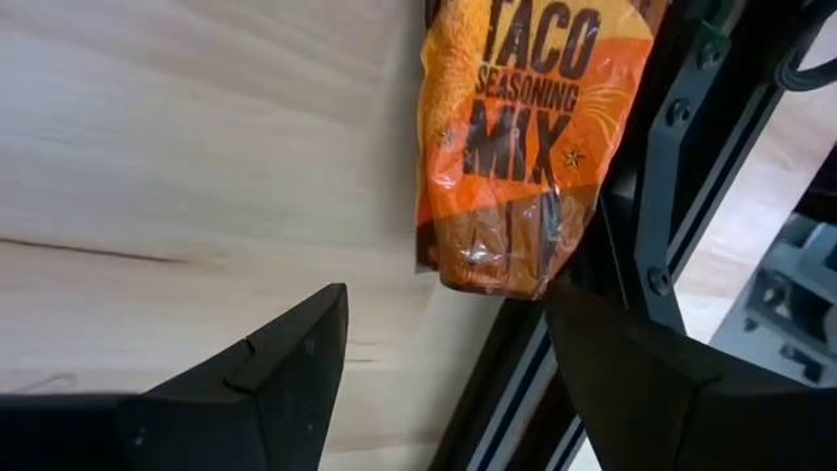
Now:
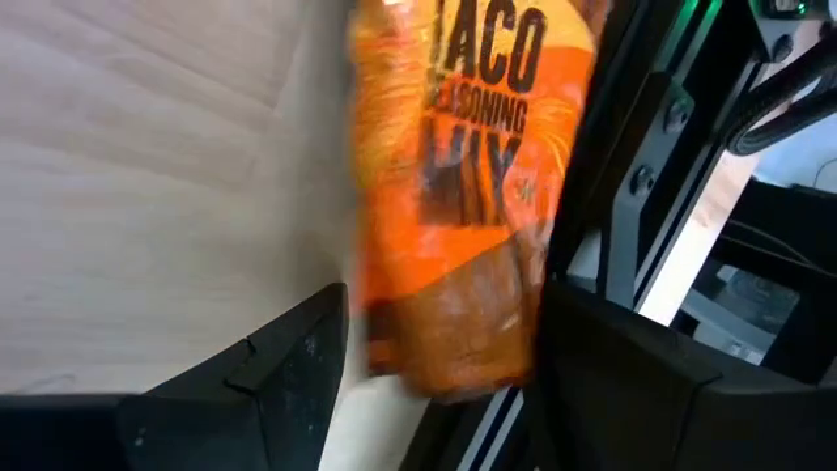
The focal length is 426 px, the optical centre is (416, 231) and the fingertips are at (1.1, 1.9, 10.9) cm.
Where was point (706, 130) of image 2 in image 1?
[759, 71]
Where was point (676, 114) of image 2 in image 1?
[709, 53]
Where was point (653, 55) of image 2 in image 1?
[685, 7]
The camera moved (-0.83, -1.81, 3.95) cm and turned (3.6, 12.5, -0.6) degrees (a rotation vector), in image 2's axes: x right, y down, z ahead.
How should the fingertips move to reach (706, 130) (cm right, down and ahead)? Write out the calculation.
Match in image 1: (759, 71)
Lens distortion: small
With the camera's turn undone = (759, 71) rotated by (-3.6, -12.5, 0.6) degrees = (623, 122)
Parallax in x = 623 − 706 = -83 px
Pixels from centre = 623 − 416 = 207 px
Depth = (focal length × move right − pixels from centre × move ahead) / parallax = (426 × (-0.83) − 207 × 3.95) / (-83) = (-353.58 − 817.65) / (-83) = -1171.23 / (-83) = 14.1 cm
Right of the camera ≈ 9.8 cm
Down from the camera ≈ -3.4 cm
From the fingertips = (right, down, depth) − fingertips = (9.8, -3.4, 14.1) − (1.1, 1.9, 10.9) = (8.7, -5.3, 3.2) cm
Is that point where the fingertips would close? no
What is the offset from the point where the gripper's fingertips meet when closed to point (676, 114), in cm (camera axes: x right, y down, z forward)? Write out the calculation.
Match in image 1: (709, 53)
Lens distortion: small
With the camera's turn undone = (709, 53) rotated by (-3.6, -12.5, 0.6) degrees = (585, 103)
Parallax in x = 585 − 676 = -91 px
Pixels from centre = 585 − 416 = 169 px
Depth = (focal length × move right − pixels from centre × move ahead) / parallax = (426 × (-0.83) − 169 × 3.95) / (-91) = (-353.58 − 667.55) / (-91) = -1021.13 / (-91) = 11.2 cm
Right of the camera = (x − centre x) × depth / focal length = (676 − 416) × 11.2 / 426 = 6.8 cm
Down from the camera = (y − centre y) × depth / focal length = (114 − 231) × 11.2 / 426 = -3.1 cm
From the fingertips = (right, down, depth) − fingertips = (6.8, -3.1, 11.2) − (1.1, 1.9, 10.9) = (5.7, -5.0, 0.3) cm
Is that point where the fingertips would close? no
